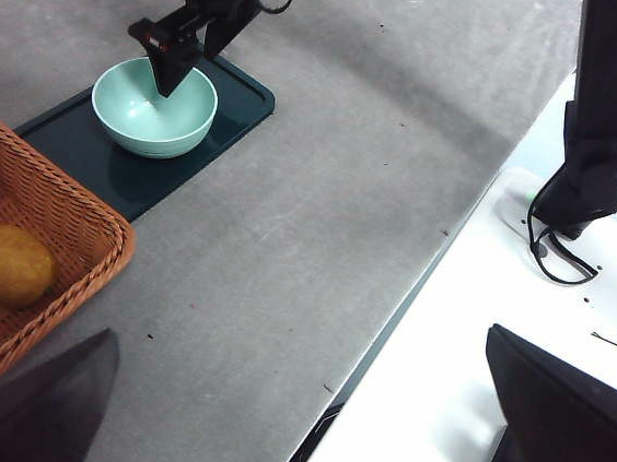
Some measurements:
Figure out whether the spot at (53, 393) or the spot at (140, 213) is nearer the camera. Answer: the spot at (53, 393)
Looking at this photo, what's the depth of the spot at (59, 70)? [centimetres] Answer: roughly 57.3 cm
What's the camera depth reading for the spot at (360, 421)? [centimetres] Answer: roughly 42.3 cm
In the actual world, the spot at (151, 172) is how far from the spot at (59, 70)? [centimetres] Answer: roughly 18.6 cm
